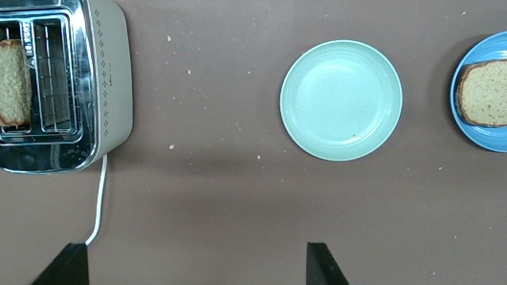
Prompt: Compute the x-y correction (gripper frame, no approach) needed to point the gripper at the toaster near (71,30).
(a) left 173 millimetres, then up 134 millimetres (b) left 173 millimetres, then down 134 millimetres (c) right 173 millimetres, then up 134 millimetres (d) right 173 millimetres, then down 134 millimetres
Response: a

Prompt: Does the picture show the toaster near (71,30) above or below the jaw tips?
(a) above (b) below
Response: a

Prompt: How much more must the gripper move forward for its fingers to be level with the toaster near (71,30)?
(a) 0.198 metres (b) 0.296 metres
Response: b

